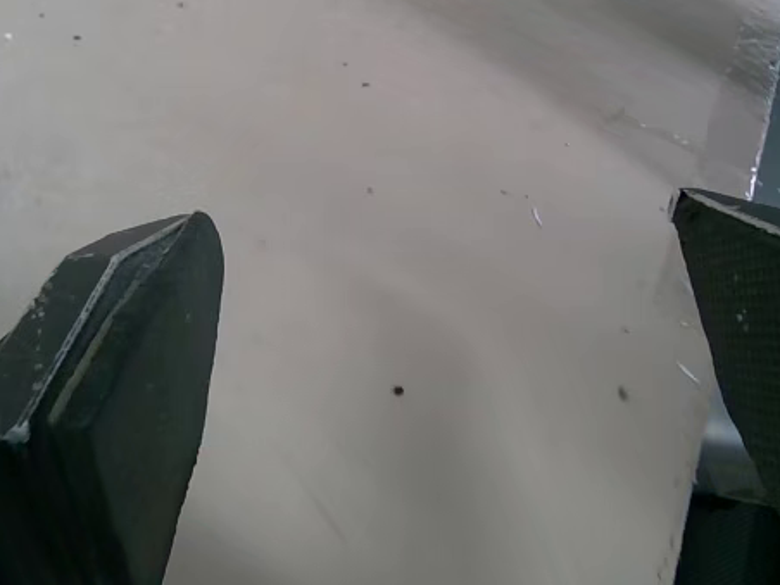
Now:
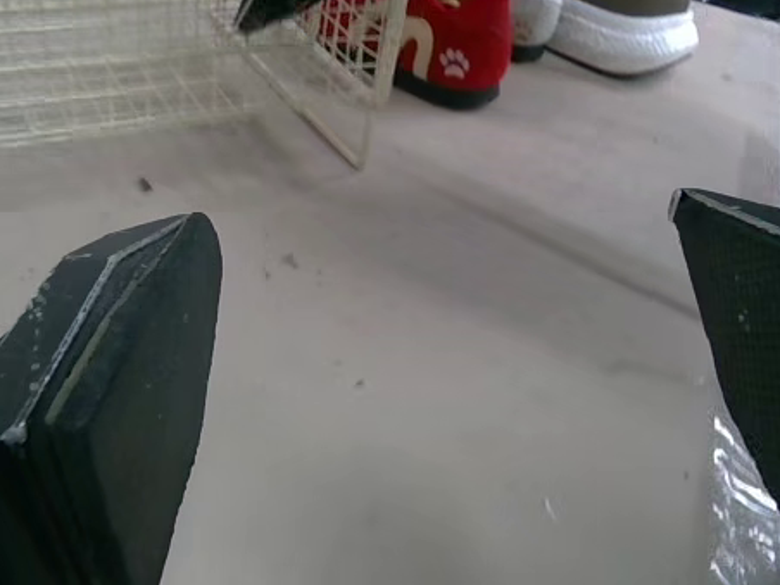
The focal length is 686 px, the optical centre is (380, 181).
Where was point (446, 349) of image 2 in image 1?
[453, 75]
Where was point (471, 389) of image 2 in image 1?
[475, 111]
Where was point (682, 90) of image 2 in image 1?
out of view
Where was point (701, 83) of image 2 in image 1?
out of view
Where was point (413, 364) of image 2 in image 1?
[419, 81]
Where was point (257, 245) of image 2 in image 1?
out of view
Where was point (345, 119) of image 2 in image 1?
out of view
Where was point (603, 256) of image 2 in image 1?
[612, 29]
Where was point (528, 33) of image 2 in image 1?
out of view
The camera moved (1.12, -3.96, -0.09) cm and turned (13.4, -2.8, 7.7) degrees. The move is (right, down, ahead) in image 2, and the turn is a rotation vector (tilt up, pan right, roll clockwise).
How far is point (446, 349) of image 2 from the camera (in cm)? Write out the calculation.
In image 1: (453, 75)
Lens distortion: small
Corrected for the turn = (453, 75) rotated by (-13.4, 2.8, -7.7) degrees = (482, 225)
Shift in y = 225 − 349 = -124 px
Pixels from centre = 225 − 181 = 44 px
Depth = (focal length × move down − pixels from centre × move ahead) ÷ shift = (686 × (-3.96) − 44 × (-0.09)) ÷ (-124) = (-2716.56 − (-3.96)) ÷ (-124) = -2712.6 ÷ (-124) = 21.9 cm
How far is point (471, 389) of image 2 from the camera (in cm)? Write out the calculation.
In image 1: (475, 111)
Lens distortion: small
Corrected for the turn = (475, 111) rotated by (-13.4, 2.8, -7.7) degrees = (510, 257)
Shift in y = 257 − 389 = -132 px
Pixels from centre = 257 − 181 = 76 px
Depth = (focal length × move down − pixels from centre × move ahead) ÷ shift = (686 × (-3.96) − 76 × (-0.09)) ÷ (-132) = (-2716.56 − (-6.84)) ÷ (-132) = -2709.72 ÷ (-132) = 20.5 cm
